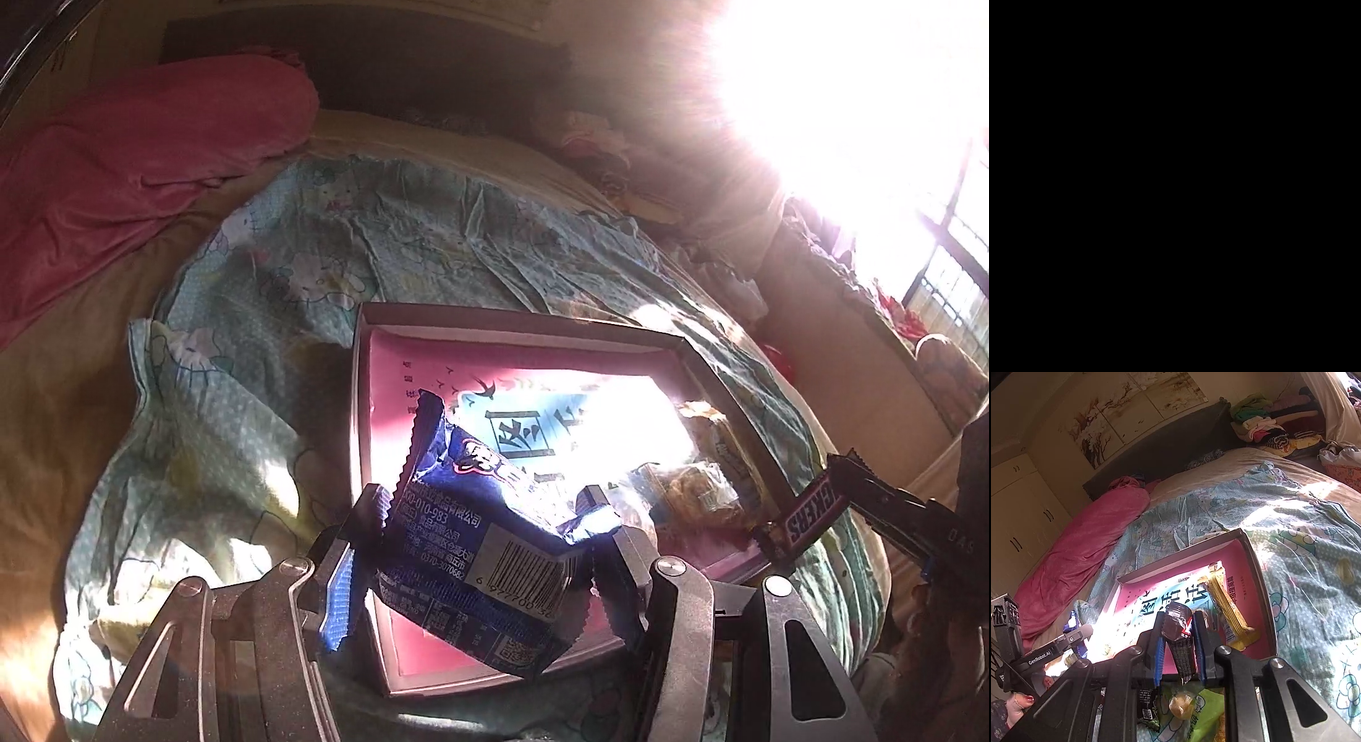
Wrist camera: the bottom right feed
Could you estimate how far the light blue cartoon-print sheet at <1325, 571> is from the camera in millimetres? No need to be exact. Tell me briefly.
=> The depth is 166 mm.
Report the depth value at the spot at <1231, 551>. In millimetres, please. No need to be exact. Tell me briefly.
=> Somewhere near 290 mm.
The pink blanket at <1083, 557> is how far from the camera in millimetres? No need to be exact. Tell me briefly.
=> About 690 mm from the camera.
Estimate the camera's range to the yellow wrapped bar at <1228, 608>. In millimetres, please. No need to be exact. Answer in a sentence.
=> The camera is 177 mm from the yellow wrapped bar at <1228, 608>.
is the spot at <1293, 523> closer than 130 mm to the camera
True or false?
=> False
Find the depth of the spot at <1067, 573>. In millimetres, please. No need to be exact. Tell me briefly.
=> Around 628 mm.
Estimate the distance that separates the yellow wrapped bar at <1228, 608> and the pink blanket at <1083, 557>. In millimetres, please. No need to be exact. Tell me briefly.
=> approx 693 mm
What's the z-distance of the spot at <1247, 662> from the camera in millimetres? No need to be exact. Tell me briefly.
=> Looks like 65 mm.
